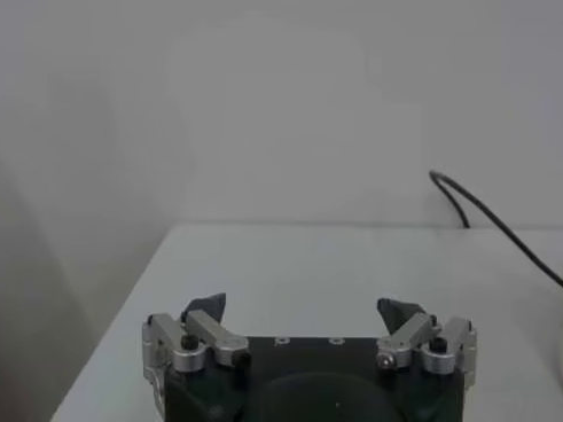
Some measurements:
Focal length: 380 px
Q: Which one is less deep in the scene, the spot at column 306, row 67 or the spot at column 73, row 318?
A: The closer one is the spot at column 306, row 67.
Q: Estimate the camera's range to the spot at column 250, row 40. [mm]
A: That's 466 millimetres.
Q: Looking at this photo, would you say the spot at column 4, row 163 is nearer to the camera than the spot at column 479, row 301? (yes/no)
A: no
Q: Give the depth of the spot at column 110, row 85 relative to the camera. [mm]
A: Estimated at 493 millimetres.
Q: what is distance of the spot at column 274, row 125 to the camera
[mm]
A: 513 millimetres, roughly.
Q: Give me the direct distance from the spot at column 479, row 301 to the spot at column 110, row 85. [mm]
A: I get 525 millimetres.
